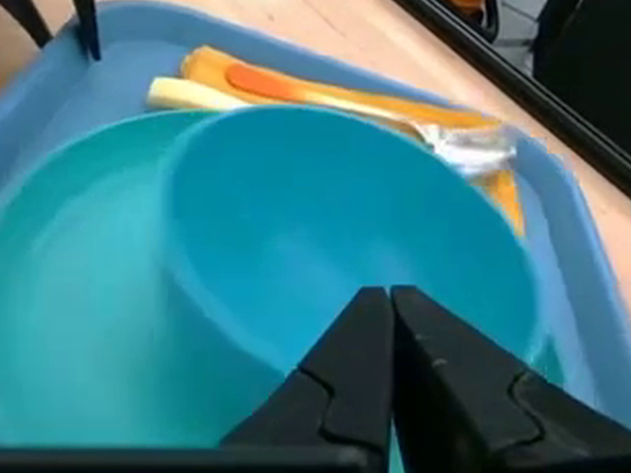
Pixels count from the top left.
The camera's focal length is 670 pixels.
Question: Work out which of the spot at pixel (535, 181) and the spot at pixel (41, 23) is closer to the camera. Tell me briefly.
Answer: The spot at pixel (41, 23) is nearer.

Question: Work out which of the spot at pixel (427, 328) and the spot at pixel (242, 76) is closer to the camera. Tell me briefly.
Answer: The spot at pixel (427, 328) is nearer.

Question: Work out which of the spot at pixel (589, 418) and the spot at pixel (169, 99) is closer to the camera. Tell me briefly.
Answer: The spot at pixel (589, 418) is nearer.

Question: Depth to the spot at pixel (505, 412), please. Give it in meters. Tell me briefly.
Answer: Roughly 0.064 m.

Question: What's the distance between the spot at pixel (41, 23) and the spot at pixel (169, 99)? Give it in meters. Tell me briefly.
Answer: Just about 0.083 m.

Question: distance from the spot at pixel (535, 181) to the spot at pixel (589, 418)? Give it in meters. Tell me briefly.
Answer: roughly 0.435 m

